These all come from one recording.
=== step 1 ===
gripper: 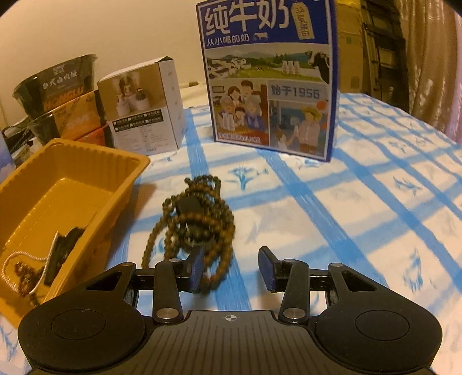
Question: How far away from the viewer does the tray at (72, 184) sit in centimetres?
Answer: 29.7 cm

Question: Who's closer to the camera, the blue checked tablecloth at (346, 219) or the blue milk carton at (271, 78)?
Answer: the blue checked tablecloth

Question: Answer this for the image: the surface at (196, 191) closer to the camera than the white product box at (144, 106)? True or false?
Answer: true

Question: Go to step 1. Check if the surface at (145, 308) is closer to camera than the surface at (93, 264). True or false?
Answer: true

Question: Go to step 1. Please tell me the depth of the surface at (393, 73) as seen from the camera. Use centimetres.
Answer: 101.0 cm

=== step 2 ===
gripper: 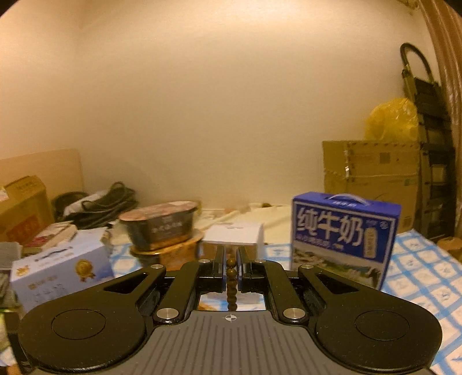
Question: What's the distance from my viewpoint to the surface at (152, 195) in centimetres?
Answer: 134.7 cm

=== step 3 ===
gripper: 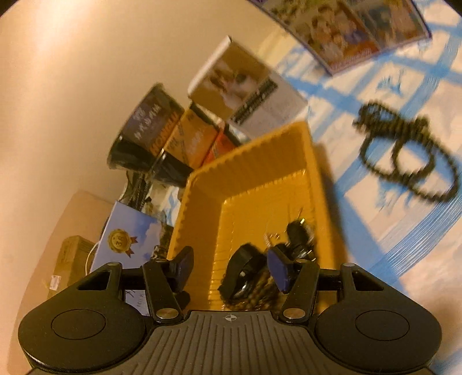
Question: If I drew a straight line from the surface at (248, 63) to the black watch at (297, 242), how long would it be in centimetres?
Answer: 29.3 cm

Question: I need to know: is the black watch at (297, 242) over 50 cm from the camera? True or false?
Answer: false

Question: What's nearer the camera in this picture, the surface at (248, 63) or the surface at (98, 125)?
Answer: the surface at (248, 63)

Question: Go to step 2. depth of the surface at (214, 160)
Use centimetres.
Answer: 126.6 cm

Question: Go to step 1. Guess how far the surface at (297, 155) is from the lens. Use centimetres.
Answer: 34.5 cm

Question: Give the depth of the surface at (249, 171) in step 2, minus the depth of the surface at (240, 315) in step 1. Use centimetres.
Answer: 121.0 cm

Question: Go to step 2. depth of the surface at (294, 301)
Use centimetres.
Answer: 6.2 cm

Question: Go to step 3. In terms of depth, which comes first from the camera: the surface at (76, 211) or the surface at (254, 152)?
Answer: the surface at (254, 152)

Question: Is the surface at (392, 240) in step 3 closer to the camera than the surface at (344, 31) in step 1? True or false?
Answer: true

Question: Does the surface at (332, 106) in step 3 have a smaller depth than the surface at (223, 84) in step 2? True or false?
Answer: true

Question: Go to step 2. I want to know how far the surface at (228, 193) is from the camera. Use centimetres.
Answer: 131.3 cm

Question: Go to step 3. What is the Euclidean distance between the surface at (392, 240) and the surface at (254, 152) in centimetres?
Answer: 21.4 cm

